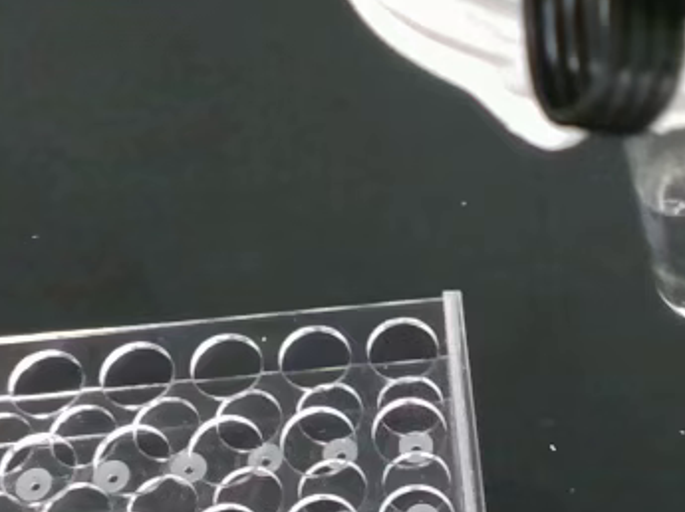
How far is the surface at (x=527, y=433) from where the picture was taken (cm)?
~38.8 cm
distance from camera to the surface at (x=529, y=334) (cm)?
~40.7 cm
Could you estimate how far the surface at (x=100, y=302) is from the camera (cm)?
~43.0 cm
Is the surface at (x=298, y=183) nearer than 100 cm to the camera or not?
Yep
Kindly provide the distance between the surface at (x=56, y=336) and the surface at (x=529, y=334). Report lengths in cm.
~15.3 cm
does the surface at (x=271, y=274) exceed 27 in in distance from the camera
Nope
